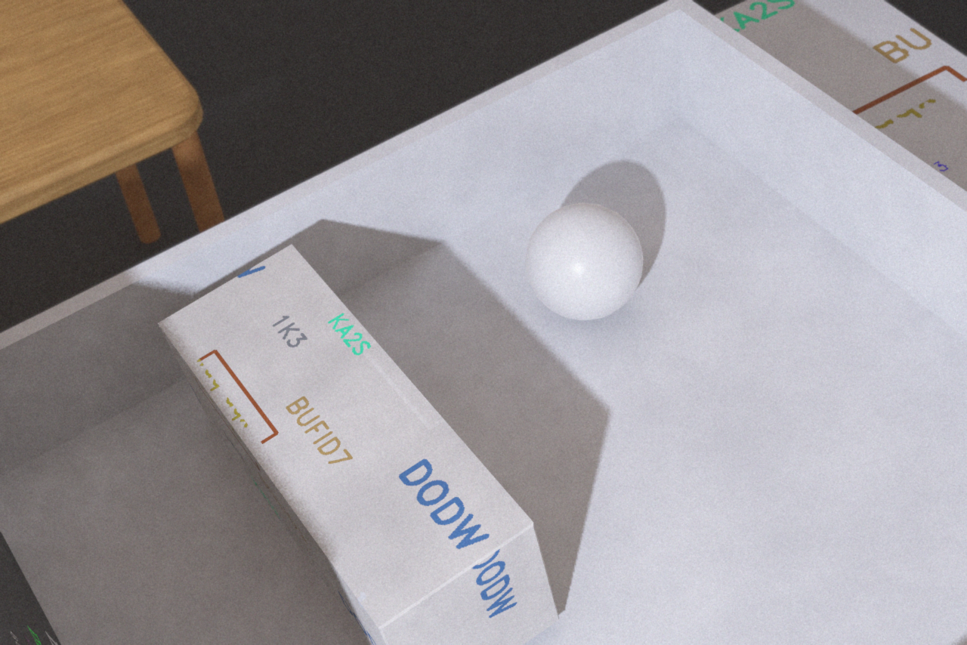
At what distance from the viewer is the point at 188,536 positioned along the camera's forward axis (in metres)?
0.67

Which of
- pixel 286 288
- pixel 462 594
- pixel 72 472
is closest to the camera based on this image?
pixel 462 594

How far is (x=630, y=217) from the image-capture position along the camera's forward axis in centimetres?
78.0

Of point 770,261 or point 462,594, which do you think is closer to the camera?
point 462,594

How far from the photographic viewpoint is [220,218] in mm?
1522

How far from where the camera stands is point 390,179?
73.3 cm

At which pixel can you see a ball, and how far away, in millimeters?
(584, 261), 693 millimeters

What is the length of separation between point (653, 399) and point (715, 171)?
0.16 m

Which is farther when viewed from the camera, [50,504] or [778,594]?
[50,504]

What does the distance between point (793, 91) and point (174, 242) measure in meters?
1.38

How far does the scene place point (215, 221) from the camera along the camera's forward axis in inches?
59.72

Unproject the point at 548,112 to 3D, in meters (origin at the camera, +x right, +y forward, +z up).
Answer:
(0.034, 0.769, 0.109)

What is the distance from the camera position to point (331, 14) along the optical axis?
2.30 metres

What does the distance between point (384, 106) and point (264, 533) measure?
59.82 inches

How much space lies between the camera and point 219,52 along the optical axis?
2.26 metres

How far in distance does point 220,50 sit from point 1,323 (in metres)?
0.59

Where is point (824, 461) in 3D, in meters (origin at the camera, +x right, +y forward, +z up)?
(0.151, 0.661, -0.062)

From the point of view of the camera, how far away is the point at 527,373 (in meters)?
0.71
